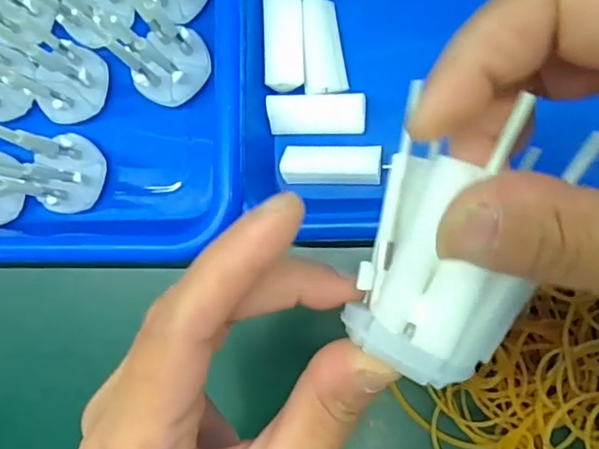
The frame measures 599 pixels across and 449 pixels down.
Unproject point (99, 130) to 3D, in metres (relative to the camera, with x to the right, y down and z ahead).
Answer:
(-0.103, -0.048, 0.288)

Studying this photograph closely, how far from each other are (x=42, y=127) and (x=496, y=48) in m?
0.243

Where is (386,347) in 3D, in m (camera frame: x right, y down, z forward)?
(0.022, 0.031, 0.142)

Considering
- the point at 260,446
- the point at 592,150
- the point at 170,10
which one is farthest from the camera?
the point at 170,10

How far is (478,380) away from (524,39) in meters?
0.163

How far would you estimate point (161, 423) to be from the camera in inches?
5.34

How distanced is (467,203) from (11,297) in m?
0.332

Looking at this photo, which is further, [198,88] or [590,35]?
[198,88]

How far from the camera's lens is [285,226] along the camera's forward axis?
136 mm

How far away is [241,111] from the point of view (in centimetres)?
25.3

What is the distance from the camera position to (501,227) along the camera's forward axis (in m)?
0.112

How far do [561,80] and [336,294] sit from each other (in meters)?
0.079

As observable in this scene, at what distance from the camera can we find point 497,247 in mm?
114

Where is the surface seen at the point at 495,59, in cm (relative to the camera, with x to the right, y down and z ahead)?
(4.1, -3.5, 11.8)

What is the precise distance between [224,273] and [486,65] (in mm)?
74

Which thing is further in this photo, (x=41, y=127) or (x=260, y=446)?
(x=41, y=127)

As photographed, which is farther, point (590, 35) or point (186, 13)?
point (186, 13)

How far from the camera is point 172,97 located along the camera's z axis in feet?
0.892

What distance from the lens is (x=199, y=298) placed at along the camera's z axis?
13.1cm

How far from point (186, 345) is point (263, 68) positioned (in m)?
0.168

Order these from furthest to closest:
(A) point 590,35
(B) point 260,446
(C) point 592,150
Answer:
(B) point 260,446, (C) point 592,150, (A) point 590,35

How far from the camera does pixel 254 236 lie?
132 mm

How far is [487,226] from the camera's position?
4.40 inches
